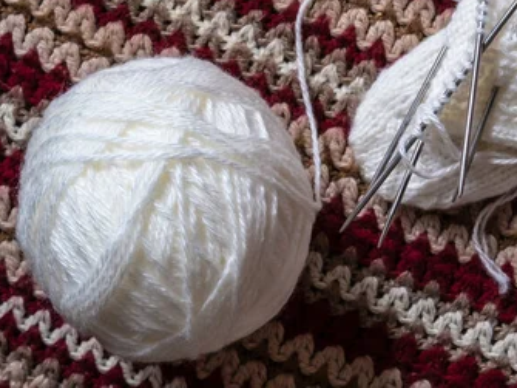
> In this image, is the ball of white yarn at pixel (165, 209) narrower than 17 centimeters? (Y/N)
Y
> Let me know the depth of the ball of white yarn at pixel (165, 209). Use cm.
58.7 centimeters
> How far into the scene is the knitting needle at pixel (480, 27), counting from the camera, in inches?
24.8 inches
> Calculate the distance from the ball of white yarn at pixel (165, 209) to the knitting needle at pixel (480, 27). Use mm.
144 millimeters
